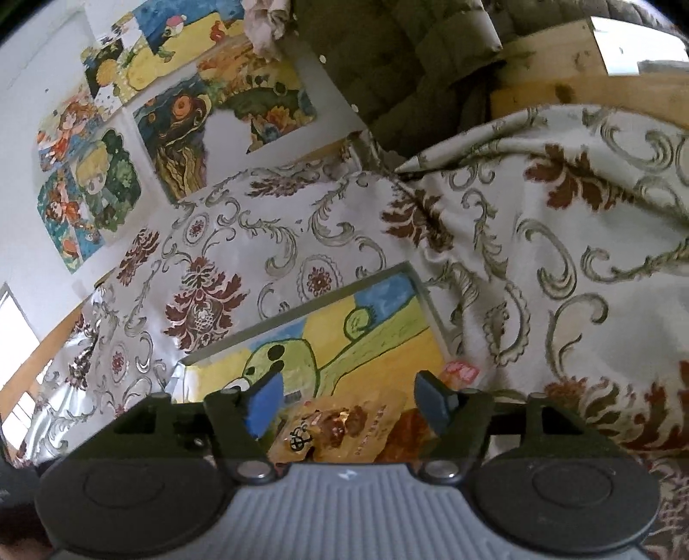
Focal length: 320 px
Find the distance between the tray at column 424, row 297 and the camera. In millimetres, please. Answer in JSON.
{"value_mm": 309}
Give me the depth of the golden packet at column 345, row 429. In millimetres, please. Answer in JSON.
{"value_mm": 196}
Need the farther of the point at column 203, row 289 and the point at column 506, row 73 from the camera. Answer in JSON.
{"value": "point at column 203, row 289"}
Let me check the distance from the tray at column 424, row 297 to the golden packet at column 345, row 429. In millimetres, please. Answer in JSON.
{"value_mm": 162}
Can you tell how much farther the camera is from the point at column 476, row 316 than from the point at column 126, row 471 in millimetres? Answer in JSON.
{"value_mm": 205}
The point at column 501, row 534 or the point at column 386, row 256, which one's closer? Answer in JSON.
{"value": "point at column 501, row 534"}
what is distance of the point at column 309, row 322 to the camera
In millimetres, please. Answer in JSON.
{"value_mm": 383}
Could you work out the distance between the point at column 506, row 73 and the point at column 386, row 256 in millimetres? Answer in JSON.
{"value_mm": 334}
